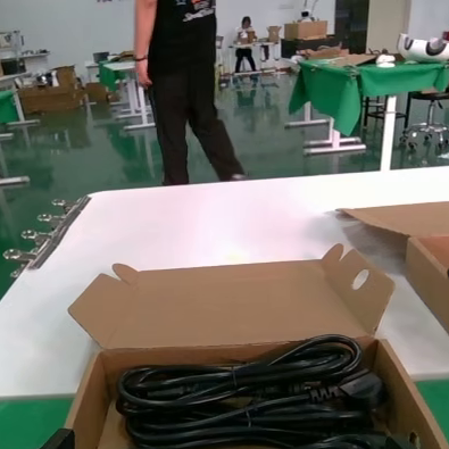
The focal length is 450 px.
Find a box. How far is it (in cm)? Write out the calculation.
Location: (306, 28)
Edges: (284, 31), (326, 29)
Span in pixels = √((326 - 284)² + (31 - 29)²) = 42 px
Real span ≈ 41.0 cm
Depth = focal length · real span / span in pixels = 450 · 41.0 / 42 = 439.3 cm
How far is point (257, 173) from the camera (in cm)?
323.7
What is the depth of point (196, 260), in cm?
58.3
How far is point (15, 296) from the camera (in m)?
0.552
